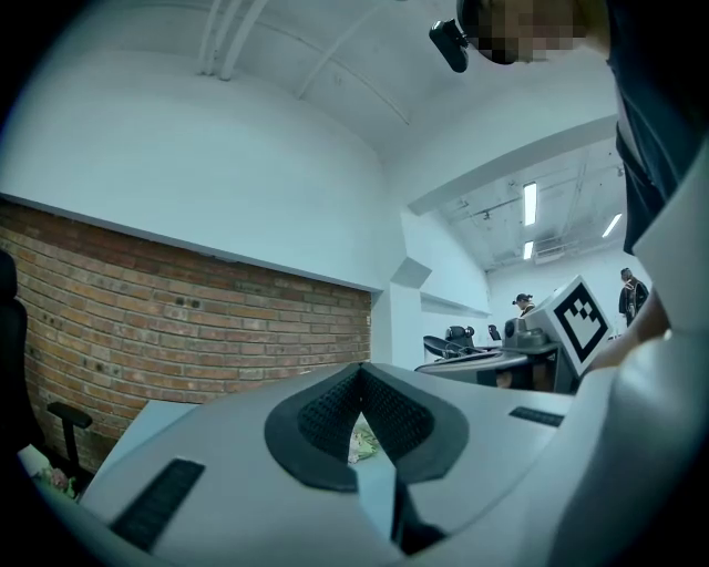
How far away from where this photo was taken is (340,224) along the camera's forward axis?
104.5cm

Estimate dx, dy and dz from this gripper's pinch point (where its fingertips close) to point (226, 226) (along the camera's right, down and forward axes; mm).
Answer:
(-572, -290, 489)

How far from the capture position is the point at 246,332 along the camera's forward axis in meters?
0.685

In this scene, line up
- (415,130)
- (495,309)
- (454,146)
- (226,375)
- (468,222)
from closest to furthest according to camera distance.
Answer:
(226,375) → (454,146) → (415,130) → (468,222) → (495,309)

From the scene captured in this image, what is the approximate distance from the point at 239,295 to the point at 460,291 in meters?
2.685

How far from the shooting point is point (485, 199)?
219.0 centimetres

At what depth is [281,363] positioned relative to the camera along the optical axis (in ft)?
2.478

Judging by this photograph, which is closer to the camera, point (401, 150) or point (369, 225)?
point (369, 225)

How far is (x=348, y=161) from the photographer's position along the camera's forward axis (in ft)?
4.192

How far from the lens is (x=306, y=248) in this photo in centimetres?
84.7

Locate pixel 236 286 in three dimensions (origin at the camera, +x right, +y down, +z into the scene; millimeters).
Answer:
(-574, 25, 698)

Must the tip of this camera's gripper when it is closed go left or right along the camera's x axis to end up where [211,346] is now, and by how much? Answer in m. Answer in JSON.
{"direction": "left", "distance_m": 0.644}

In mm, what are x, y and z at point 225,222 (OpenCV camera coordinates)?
(-572, -258, 597)

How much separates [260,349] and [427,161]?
184.4cm

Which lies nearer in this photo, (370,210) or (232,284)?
(232,284)

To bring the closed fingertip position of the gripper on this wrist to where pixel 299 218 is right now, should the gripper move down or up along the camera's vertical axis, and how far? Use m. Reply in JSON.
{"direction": "up", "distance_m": 0.394}

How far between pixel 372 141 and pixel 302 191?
139.4cm

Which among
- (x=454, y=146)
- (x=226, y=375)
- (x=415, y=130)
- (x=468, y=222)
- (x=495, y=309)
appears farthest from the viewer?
(x=495, y=309)

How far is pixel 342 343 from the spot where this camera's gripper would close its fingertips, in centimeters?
98.2

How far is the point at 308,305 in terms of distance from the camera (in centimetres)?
93.1

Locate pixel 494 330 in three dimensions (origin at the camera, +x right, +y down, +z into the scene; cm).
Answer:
(318.2, 114.9, 316.3)

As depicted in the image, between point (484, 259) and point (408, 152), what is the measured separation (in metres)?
3.936

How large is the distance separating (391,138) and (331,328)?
6.855 feet

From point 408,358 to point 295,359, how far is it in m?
0.763

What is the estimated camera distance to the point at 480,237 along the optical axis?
311.6cm

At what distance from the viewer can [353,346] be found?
1074mm

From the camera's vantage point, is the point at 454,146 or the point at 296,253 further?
the point at 454,146
